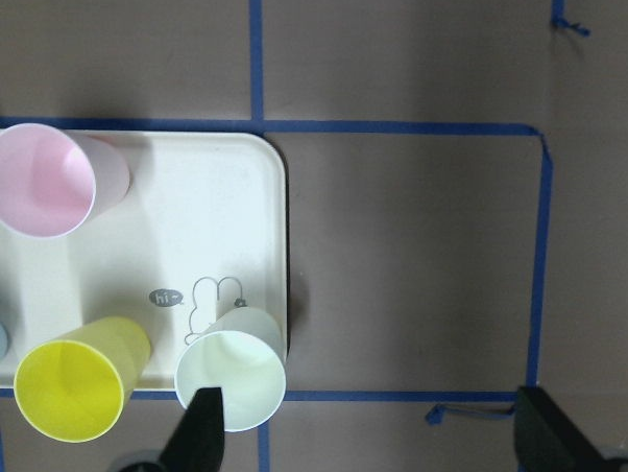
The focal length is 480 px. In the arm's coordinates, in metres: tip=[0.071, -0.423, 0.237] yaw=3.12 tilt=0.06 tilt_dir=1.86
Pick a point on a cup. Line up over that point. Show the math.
Cup: at (61, 177)
Spot straight below the gripper: (346, 245)
Error right in the image ≈ -0.213 m
Error up in the image ≈ 0.061 m
Image right, in the arm's axes = (cos(yaw), sin(yaw)) = (cos(3.12), sin(3.12)) = (-1.000, 0.022)
Image up, in the arm's axes = (-sin(yaw), cos(yaw)) = (-0.022, -1.000)
Move = error right × image right + error up × image up = -0.213 × (-1.000, 0.022) + 0.061 × (-0.022, -1.000) = (0.212, -0.066) m
Goal = tip + move = (0.071, -0.423) + (0.212, -0.066) = (0.283, -0.489) m
Distance to move = √(0.212² + (-0.066)²) = 0.222 m
Lined up before the move (within 0.02 m)? 0.222 ≥ 0.02, so no
